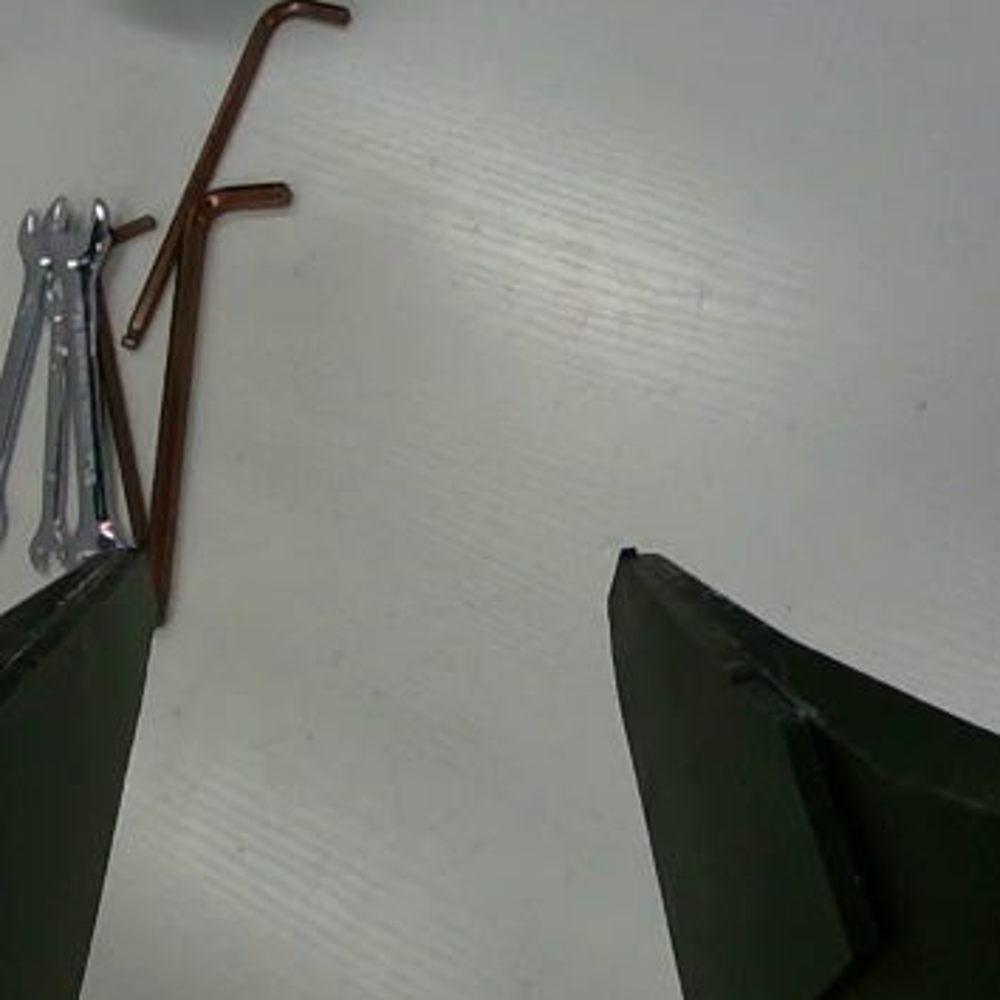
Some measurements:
(1) How far in the gripper's pointing direction does the thin dark hex key at (300, 7) lie beyond the fingertips, in m? Leave out the unit.
Solution: 0.302
(2) Is the pointing axis of your fingers within 0.05 m of the thin dark hex key at (300, 7)?
Solution: no
